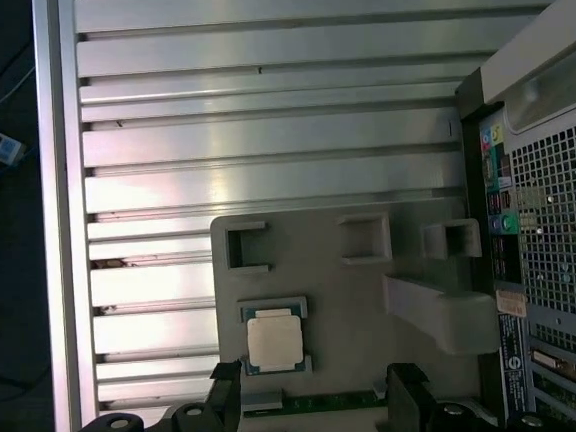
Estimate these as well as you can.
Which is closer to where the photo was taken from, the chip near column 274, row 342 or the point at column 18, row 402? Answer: The chip near column 274, row 342
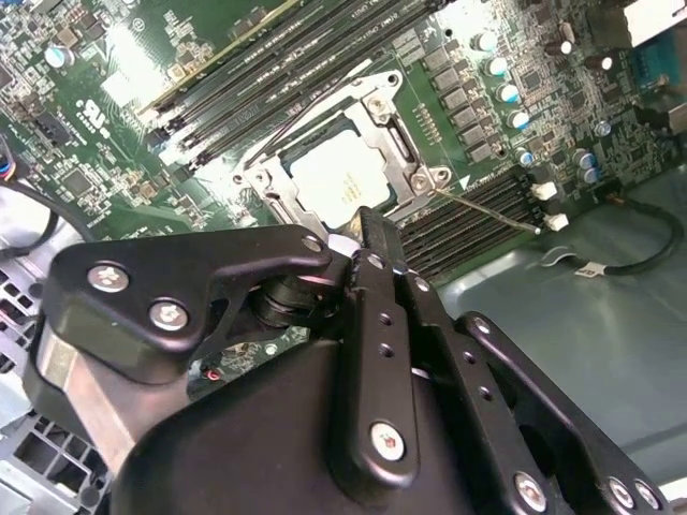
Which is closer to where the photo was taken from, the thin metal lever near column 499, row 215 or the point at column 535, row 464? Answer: The point at column 535, row 464
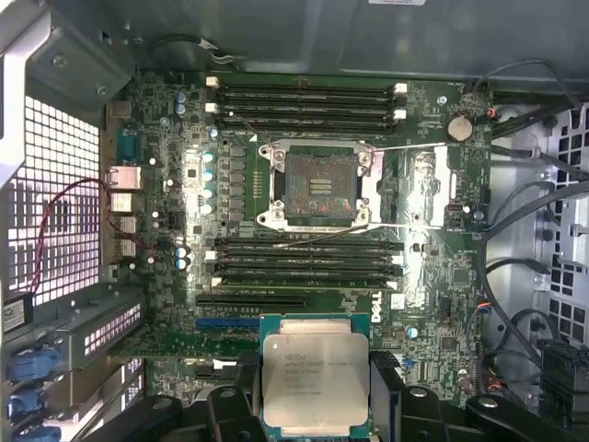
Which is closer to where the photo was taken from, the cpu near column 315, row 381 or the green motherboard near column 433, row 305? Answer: The cpu
